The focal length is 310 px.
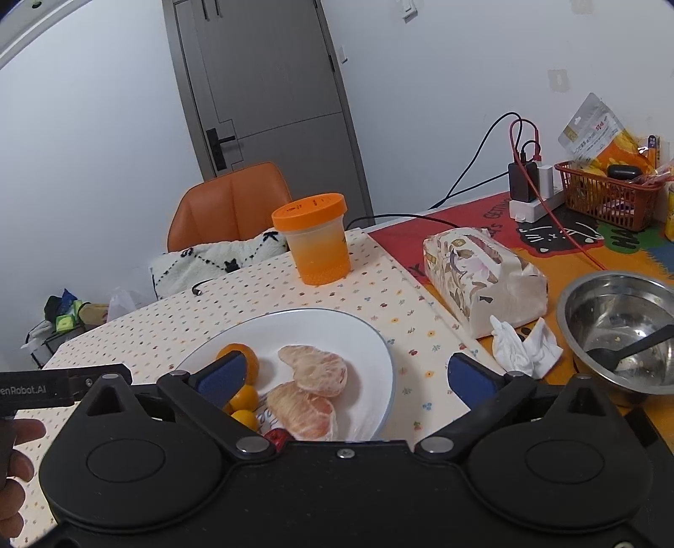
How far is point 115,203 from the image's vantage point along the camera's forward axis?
1371 millimetres

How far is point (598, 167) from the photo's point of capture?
0.41 meters

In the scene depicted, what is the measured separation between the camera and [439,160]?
1.04 metres

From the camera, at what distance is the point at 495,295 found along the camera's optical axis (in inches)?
9.63

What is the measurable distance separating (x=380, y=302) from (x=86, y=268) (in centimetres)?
190.9

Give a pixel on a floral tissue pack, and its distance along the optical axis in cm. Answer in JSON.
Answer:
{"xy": [480, 269], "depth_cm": 25.9}

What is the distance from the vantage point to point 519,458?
1.85 inches

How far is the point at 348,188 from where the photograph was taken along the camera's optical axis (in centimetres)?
177.6

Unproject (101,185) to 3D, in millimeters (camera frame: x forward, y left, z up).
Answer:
(1304, 1352, 514)

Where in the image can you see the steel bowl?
(619, 328)

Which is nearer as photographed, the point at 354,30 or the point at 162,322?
the point at 162,322

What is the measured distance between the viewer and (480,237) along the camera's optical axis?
304mm

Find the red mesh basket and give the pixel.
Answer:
(606, 198)

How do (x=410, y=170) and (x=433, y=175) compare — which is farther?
(x=410, y=170)

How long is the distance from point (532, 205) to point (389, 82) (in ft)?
3.14

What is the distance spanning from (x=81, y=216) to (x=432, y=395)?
1.97 m

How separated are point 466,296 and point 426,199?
1062 mm

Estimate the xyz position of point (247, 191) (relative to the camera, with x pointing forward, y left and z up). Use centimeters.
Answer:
(91.5, 30.2, 26.8)

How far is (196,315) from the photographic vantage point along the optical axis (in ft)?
1.42

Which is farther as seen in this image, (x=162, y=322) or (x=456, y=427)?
(x=162, y=322)
